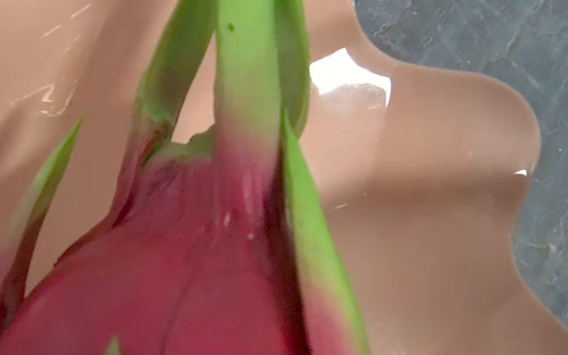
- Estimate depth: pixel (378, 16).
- 25.4 cm
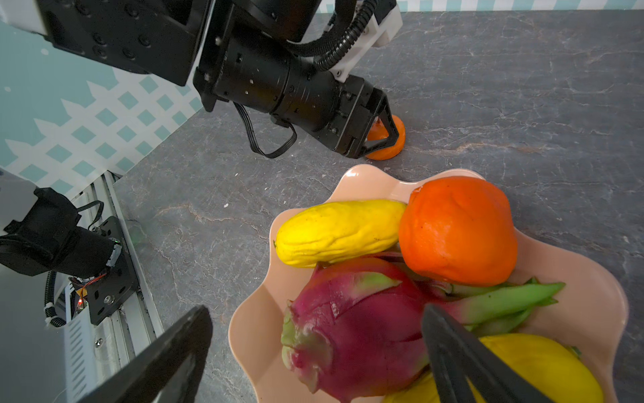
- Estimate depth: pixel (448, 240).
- 14.1 cm
